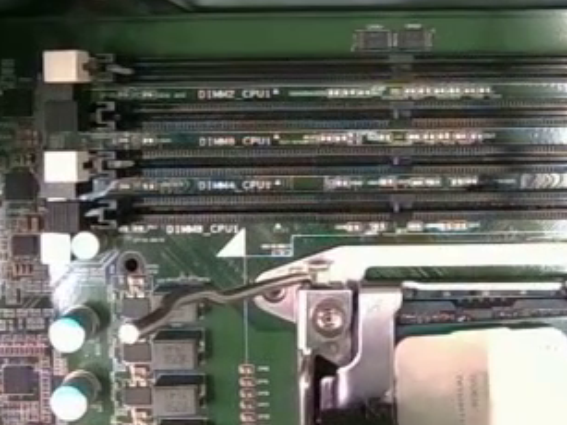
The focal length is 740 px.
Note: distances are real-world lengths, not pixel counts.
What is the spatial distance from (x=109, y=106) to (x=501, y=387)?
0.104 m

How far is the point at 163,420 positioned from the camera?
0.171 metres

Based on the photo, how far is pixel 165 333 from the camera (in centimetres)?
16.8

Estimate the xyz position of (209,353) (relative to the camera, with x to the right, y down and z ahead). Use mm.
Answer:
(-17, 32, 171)

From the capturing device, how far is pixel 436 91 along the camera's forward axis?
0.161 meters

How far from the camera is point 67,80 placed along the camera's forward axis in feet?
0.484

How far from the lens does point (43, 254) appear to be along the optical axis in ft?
0.548

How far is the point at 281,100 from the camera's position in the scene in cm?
16.3

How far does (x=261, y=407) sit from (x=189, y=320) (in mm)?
26

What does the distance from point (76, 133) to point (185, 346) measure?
2.01 inches

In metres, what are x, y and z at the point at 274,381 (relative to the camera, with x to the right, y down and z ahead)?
(-0.002, 0.038, 0.170)

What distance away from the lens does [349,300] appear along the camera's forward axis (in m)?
0.162

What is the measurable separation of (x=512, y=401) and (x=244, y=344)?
0.061 meters

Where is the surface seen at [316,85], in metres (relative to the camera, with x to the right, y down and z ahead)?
(0.007, -0.028, 0.162)

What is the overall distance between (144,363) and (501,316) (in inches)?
3.16

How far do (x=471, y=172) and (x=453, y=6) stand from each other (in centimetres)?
3.8

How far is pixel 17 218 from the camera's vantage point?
0.169m

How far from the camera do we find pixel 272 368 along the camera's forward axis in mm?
170
